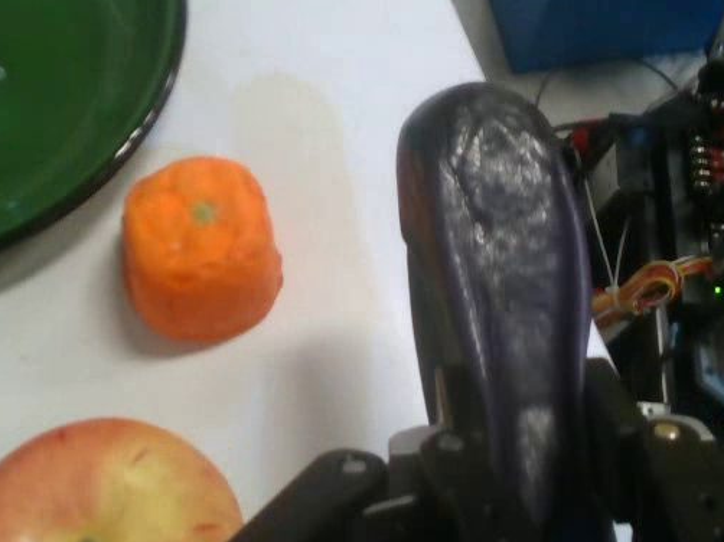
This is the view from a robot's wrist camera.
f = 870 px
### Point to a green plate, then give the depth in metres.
(6, 80), 0.35m

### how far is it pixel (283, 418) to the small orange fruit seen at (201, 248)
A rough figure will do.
around 0.07m

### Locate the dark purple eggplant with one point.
(504, 294)

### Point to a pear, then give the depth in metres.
The camera can't see the pear from here.

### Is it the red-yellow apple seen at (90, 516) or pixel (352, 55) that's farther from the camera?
pixel (352, 55)

